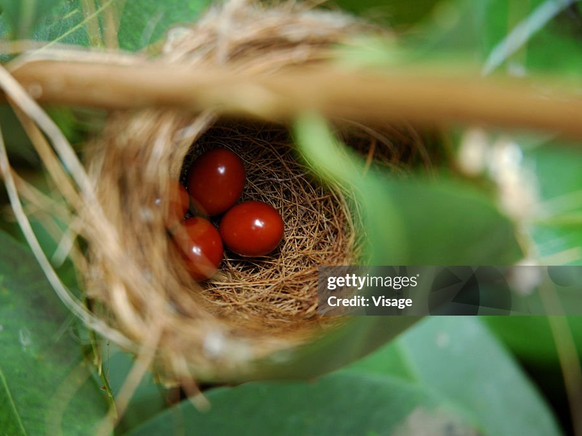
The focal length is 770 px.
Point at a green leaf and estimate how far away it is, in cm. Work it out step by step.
Position in the image: (309, 408)
Opposite edges: (131, 432), (461, 419)
Span in pixels = sqrt((461 - 131)^2 + (432 - 419)^2) = 330 px
True span ≈ 7.7 cm
Depth = focal length * true span / span in pixels = 770 * 7.7 / 330 = 18.0 cm
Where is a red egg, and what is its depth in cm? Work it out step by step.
Position in the image: (216, 181)
Opposite edges: (205, 213), (226, 149)
Span in pixels = sqrt((226 - 205)^2 + (213 - 149)^2) = 67 px
True span ≈ 1.7 cm
Depth = focal length * true span / span in pixels = 770 * 1.7 / 67 = 19.5 cm
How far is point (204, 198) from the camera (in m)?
0.197
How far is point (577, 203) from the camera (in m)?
0.201
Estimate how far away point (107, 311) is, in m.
0.168
